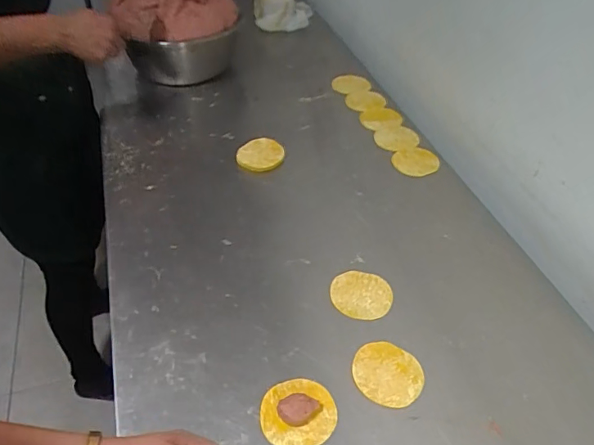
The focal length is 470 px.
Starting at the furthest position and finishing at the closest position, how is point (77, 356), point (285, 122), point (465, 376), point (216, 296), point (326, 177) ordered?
point (77, 356)
point (285, 122)
point (326, 177)
point (216, 296)
point (465, 376)

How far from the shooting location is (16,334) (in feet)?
5.24

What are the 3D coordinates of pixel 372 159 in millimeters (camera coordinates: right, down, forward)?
(140, -117, 863)

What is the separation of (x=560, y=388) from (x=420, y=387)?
0.18m

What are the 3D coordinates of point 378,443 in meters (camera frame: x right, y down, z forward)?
(0.089, 0.243, 0.513)

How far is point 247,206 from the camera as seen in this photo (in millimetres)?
777

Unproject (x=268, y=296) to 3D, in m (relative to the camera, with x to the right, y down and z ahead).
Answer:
(-0.039, 0.103, 0.649)

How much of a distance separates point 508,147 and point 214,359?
1.842ft

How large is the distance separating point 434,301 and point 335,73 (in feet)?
1.97

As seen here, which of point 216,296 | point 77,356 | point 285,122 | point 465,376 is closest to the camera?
point 465,376

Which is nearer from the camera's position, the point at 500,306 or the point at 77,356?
the point at 500,306

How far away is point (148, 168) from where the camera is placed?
2.842ft

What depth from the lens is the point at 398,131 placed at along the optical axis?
90.4 cm

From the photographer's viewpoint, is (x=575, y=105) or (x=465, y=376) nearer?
(x=465, y=376)

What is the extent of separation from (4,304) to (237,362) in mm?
1413

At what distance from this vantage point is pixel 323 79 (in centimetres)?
101.2

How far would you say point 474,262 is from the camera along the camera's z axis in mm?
694

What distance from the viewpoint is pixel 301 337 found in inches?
23.80

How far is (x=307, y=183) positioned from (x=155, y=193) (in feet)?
0.86

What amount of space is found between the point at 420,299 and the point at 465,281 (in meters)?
0.08

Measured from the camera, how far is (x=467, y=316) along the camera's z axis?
2.061 ft

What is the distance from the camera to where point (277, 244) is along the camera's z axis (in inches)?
27.95
